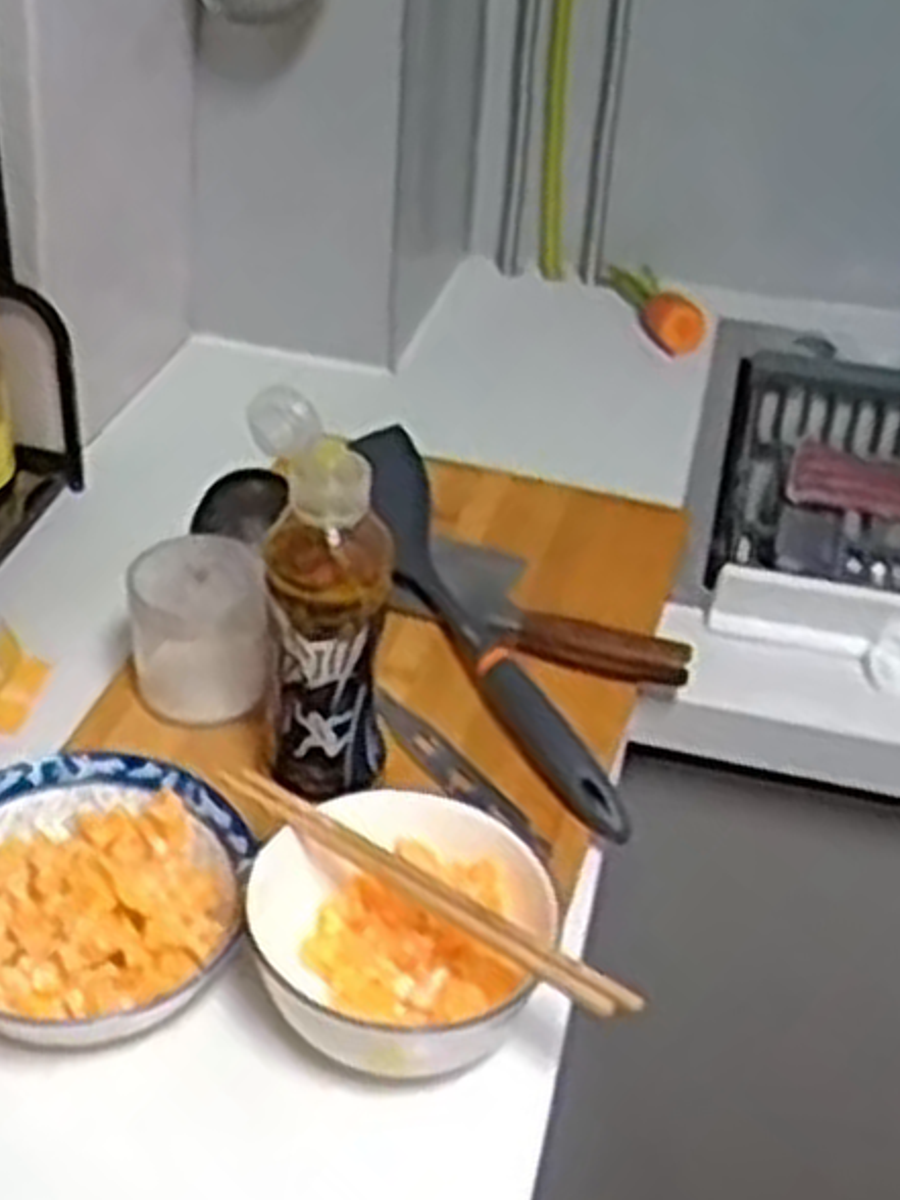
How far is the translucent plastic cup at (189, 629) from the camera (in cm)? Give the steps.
Opposite edges: (197, 534), (197, 726)
Actual size ≈ 11.5 cm
Size in pixels = 726 − 534 = 192 px
Focal length ≈ 1600 px
Distance = focal length × actual size ÷ size in pixels = 1600 × 11.5 ÷ 192 = 95.8 cm
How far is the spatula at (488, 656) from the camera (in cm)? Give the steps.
Opposite edges: (367, 433), (611, 843)
Actual size ≈ 29.7 cm
Size in pixels = √((611 − 367)² + (843 − 433)²) = 477 px
Distance = focal length × actual size ÷ size in pixels = 1600 × 29.7 ÷ 477 = 99.6 cm
